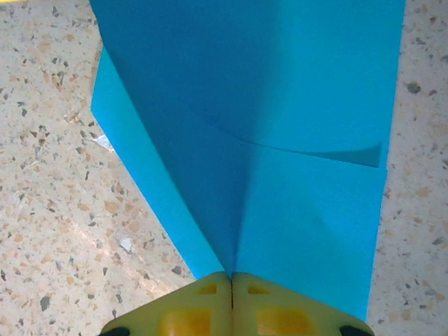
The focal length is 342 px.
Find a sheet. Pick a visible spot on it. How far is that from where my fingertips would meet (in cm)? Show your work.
Where the fingertips would meet: at (233, 291), depth ≈ 9.3 cm
Sheet: at (270, 83), depth ≈ 10.7 cm
Ahead = object depth − fingertip depth = 10.7 − 9.3 = 1.4 cm
Right of the fingertips ≈ 1.2 cm
Down from the fingertips ≈ -6.0 cm
Distance = √(ahead² + right² + down²) = √(1.4² + 1.2² + (-6.0)²) = 6.3 cm
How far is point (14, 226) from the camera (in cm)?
11.9
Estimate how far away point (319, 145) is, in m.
0.103
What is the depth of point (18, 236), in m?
0.119
